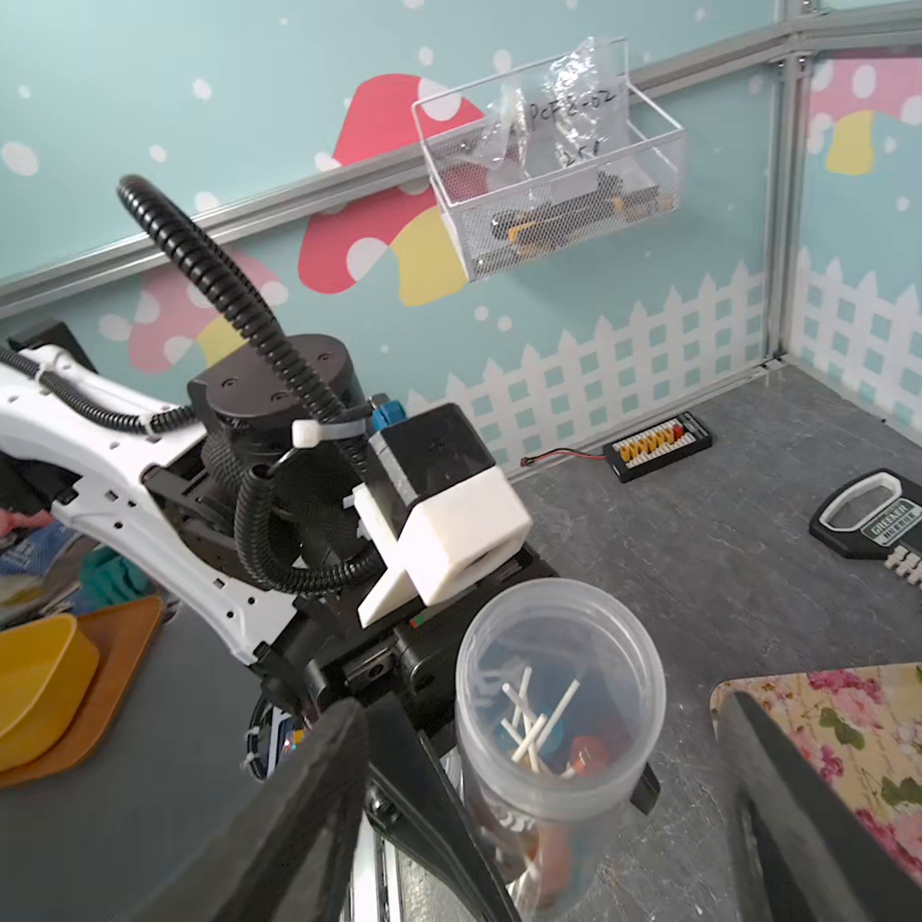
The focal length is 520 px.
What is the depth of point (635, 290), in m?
0.792
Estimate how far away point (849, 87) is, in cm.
63.4
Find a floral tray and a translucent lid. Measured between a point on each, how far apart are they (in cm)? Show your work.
Floral tray: pixel (897, 734), depth ≈ 43.3 cm
Translucent lid: pixel (559, 628), depth ≈ 14.7 cm
Gap in the image plane ≈ 34.6 cm
Depth gap = 43.3 - 14.7 = 28.6 cm
Straight-line distance = √(gap in the image plane² + depth gap²) = √(34.6² + 28.6²) = 44.9 cm
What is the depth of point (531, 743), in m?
0.132
